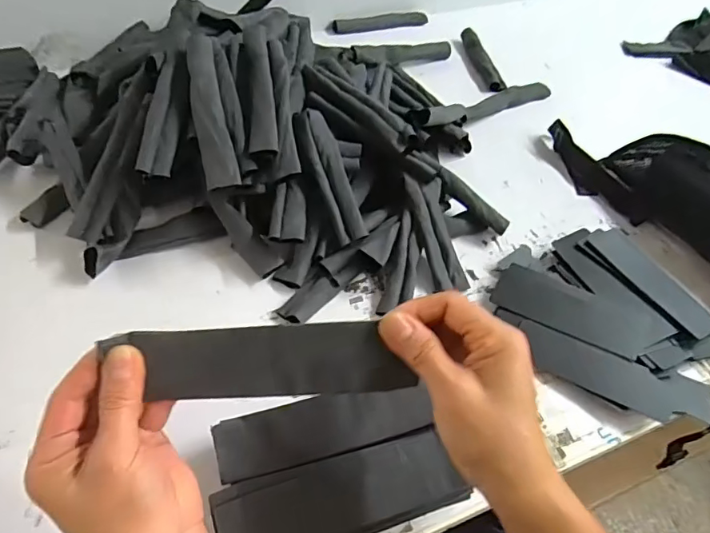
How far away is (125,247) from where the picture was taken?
0.582 m

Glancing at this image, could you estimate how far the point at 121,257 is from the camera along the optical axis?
0.581 m

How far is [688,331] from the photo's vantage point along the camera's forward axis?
0.492 m

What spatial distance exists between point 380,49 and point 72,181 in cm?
54.4

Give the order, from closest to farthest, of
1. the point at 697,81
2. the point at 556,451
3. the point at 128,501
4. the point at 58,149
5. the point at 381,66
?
the point at 128,501 → the point at 556,451 → the point at 58,149 → the point at 381,66 → the point at 697,81

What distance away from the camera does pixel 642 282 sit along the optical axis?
0.535 metres

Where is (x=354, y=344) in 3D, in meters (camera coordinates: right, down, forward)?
(0.000, 0.047, 0.307)

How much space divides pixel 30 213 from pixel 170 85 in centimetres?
23.4

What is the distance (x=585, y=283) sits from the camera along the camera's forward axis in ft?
1.780

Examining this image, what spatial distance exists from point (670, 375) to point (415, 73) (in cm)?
64.1

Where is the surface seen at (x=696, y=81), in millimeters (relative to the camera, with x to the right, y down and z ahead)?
(598, -325, 870)

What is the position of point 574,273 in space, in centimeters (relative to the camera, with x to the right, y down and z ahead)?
(24.3, 0.8, 55.3)

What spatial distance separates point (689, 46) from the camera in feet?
3.091

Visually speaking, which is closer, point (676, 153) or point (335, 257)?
point (335, 257)

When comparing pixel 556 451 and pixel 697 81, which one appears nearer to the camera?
pixel 556 451

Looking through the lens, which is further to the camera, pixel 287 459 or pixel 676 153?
pixel 676 153

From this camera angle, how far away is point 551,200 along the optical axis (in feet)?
2.208

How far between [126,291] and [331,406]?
29.9 cm

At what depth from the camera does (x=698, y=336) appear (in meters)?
0.494

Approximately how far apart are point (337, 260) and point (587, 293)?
0.891 feet

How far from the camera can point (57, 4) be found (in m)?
0.863

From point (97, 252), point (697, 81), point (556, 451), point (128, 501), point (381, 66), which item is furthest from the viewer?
point (697, 81)

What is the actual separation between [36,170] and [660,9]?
119.4cm
